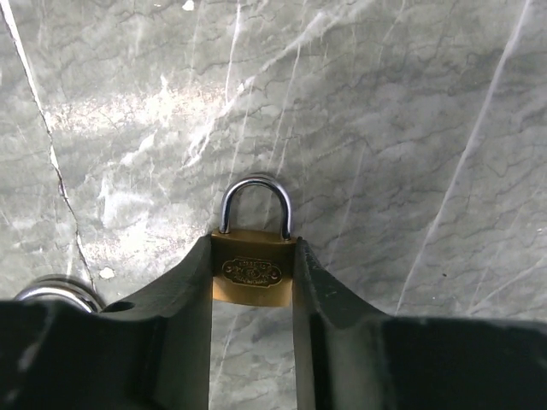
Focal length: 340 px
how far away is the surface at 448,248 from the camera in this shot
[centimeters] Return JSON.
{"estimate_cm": 15.4}
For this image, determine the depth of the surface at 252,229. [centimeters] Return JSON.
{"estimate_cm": 15.1}
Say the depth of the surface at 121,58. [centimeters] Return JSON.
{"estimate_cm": 13.2}
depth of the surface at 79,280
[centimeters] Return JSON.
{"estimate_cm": 15.8}
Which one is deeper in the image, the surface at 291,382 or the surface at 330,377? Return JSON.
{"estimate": "surface at 291,382"}
